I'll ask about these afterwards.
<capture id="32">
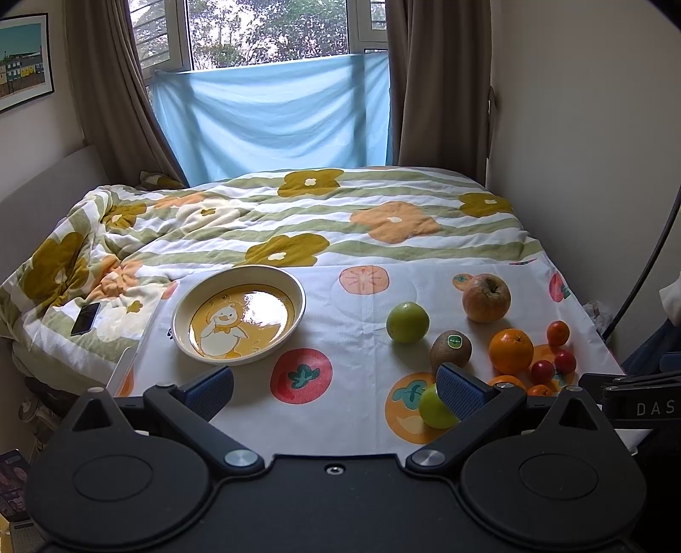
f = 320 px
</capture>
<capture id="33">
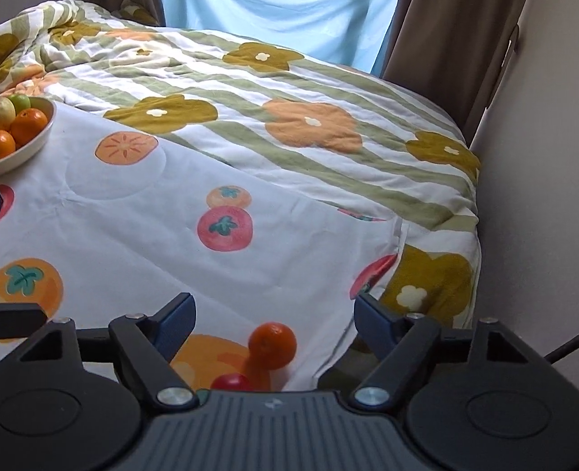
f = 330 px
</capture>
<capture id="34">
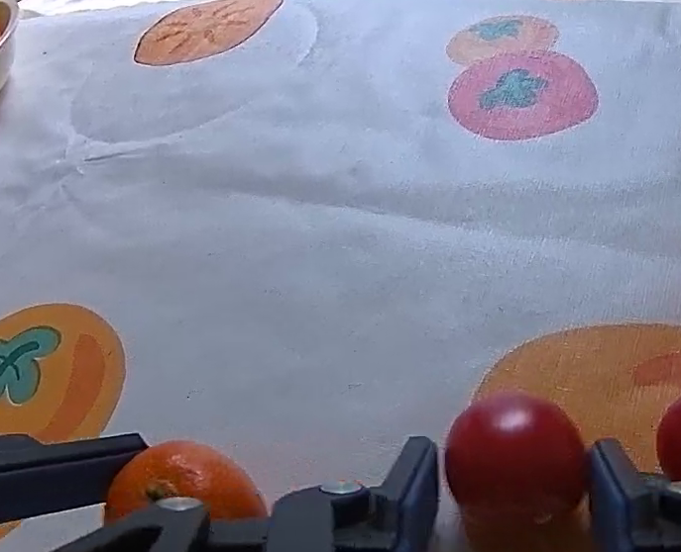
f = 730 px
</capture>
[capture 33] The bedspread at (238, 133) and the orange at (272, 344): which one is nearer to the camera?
The orange

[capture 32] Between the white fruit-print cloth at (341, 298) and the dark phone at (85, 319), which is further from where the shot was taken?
The dark phone

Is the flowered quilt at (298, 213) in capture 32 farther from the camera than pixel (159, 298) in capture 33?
Yes

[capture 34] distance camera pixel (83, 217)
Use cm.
~28.9 cm

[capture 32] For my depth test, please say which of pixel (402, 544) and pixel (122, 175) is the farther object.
Pixel (122, 175)

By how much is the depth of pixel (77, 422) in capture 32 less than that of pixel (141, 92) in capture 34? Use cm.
28.7 cm

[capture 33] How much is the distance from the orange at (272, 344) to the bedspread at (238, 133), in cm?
~63.0 cm

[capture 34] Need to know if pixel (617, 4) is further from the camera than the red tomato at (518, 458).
Yes

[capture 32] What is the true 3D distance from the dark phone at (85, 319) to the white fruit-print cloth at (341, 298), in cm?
~80.1 cm

